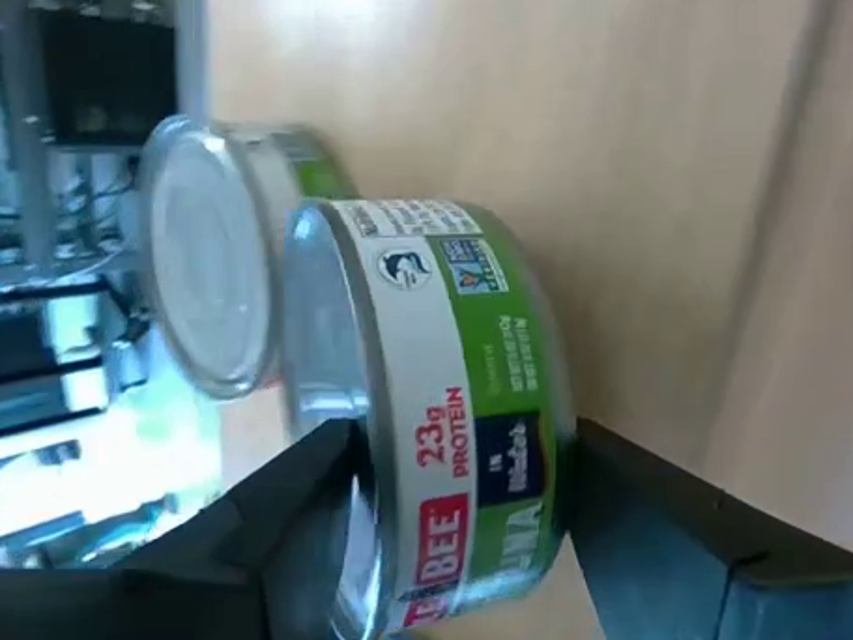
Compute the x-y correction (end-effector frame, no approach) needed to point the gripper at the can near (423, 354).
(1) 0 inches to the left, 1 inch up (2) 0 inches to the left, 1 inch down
1
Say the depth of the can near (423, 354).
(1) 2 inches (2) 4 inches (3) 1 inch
2
